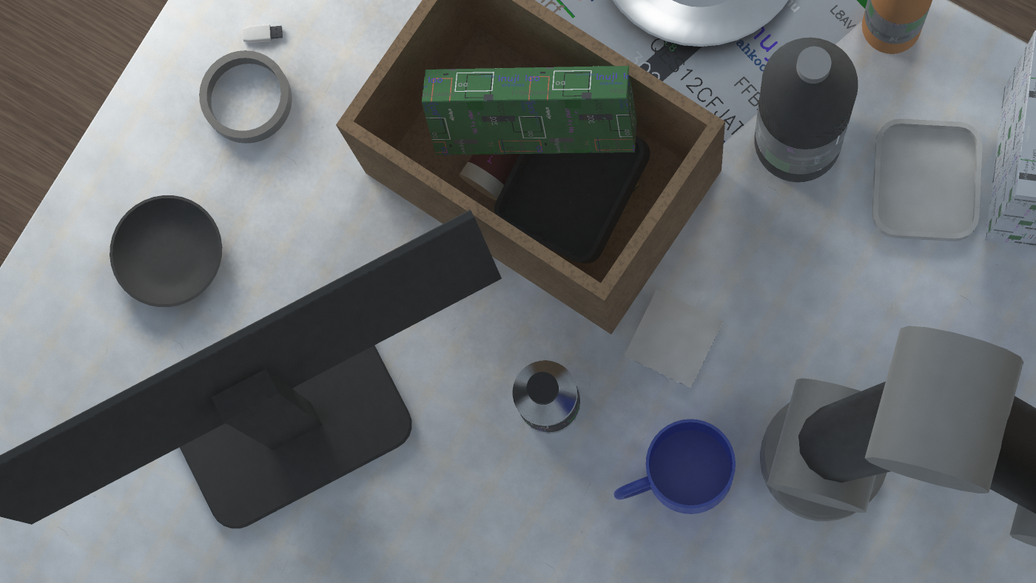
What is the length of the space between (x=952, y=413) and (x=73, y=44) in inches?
72.48

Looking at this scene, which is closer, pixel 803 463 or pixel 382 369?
pixel 803 463

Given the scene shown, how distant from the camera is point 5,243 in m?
3.307

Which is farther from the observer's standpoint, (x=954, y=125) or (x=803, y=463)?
(x=954, y=125)

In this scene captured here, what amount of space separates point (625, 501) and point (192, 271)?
496 millimetres

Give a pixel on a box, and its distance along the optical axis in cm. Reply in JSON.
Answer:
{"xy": [530, 110], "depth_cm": 229.2}

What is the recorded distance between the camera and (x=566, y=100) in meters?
2.275

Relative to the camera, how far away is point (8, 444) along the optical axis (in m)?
2.492

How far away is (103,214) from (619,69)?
22.97 inches

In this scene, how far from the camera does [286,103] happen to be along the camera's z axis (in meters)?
2.504

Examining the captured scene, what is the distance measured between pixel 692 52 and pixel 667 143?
10.8cm

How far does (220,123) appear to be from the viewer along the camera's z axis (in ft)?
8.220

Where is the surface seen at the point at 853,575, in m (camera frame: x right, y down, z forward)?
(0.328, 0.278, 2.416)

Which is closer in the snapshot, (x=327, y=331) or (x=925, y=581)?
(x=327, y=331)

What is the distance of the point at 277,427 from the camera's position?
235.5 cm

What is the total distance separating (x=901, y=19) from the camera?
2367 mm

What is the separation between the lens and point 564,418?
2.378 m

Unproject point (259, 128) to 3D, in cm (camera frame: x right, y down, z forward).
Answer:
(-26.2, -16.5, 250.2)
